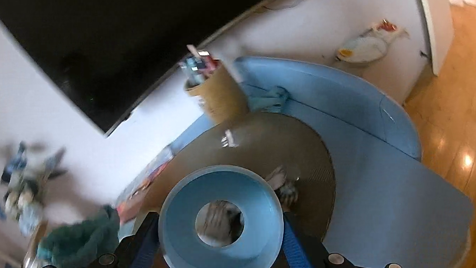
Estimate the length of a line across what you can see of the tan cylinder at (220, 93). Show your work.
Physical size ~ 8.4 cm
Endpoints: (202, 108), (236, 82)
Apparent size = sqrt((236 - 202)**2 + (108 - 82)**2) = 43 px
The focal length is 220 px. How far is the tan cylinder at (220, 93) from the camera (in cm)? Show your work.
Distance = focal length * physical size / apparent size = 220 * 8.4 / 43 = 43.0 cm
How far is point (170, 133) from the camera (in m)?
0.575
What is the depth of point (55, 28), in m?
0.275
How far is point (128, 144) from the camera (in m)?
0.546
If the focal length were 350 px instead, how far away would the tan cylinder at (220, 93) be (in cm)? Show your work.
Distance = focal length * physical size / apparent size = 350 * 8.4 / 43 = 68.4 cm
